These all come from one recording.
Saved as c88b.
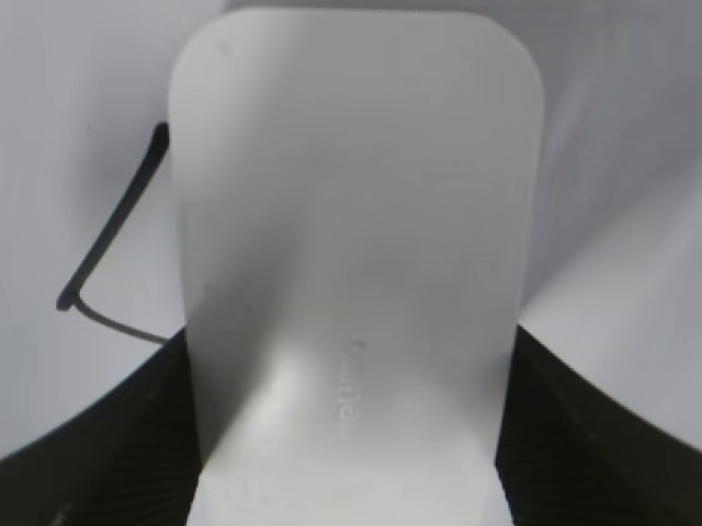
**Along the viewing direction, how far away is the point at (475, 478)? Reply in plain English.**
The depth is 11.4 cm.

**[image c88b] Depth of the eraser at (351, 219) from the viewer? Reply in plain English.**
Somewhere near 9.6 cm.

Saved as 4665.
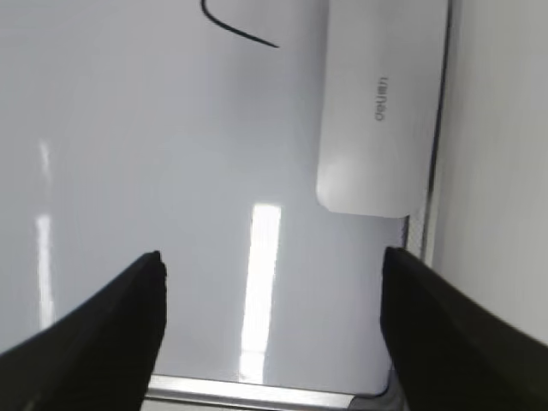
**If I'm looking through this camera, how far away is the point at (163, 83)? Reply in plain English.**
Roughly 26.8 cm.

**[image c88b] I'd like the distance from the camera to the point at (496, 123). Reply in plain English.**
Around 9.0 cm.

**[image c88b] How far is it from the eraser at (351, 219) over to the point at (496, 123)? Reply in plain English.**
Around 2.9 cm.

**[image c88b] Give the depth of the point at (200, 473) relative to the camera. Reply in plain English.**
The depth is 10.7 cm.

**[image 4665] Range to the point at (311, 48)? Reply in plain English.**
It's roughly 25.8 cm from the lens.

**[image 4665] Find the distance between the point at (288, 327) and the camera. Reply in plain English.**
28.9 cm.

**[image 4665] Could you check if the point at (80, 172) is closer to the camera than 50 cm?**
Yes.

